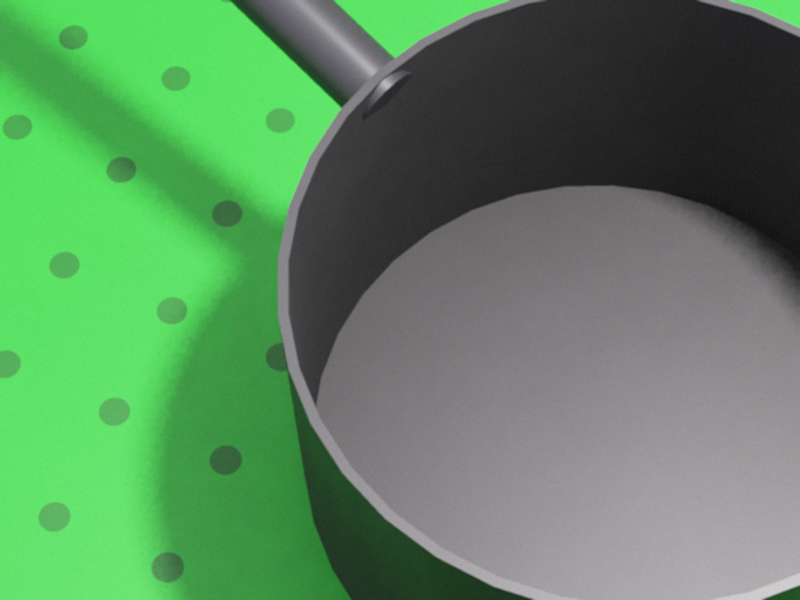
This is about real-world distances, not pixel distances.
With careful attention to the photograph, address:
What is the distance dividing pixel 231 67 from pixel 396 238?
0.098 meters

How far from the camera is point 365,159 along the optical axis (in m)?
0.752

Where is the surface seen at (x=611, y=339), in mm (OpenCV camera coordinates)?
(69, 13, 811)

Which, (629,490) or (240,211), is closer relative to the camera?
(629,490)

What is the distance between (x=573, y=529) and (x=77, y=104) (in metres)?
0.231

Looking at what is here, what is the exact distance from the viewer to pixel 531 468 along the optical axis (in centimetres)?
79.0

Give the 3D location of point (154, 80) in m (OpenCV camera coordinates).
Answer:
(-0.086, -0.077, 0.862)

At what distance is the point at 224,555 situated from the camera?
0.781m

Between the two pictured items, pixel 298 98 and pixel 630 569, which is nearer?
pixel 630 569

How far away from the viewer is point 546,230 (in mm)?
829

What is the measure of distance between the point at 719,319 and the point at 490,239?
8.1cm

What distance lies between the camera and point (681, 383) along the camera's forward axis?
80.3cm

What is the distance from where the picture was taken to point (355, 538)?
70.8 centimetres

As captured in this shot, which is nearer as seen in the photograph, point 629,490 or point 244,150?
point 629,490

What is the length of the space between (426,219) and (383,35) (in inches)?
3.33

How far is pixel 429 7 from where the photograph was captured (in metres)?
0.875

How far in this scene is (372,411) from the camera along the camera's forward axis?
0.799 metres

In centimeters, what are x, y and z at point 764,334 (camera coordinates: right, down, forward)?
(12.0, 1.1, 81.1)

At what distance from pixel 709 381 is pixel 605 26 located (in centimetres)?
12.6

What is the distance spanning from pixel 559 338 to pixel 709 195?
0.236 feet

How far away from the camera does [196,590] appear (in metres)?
0.776
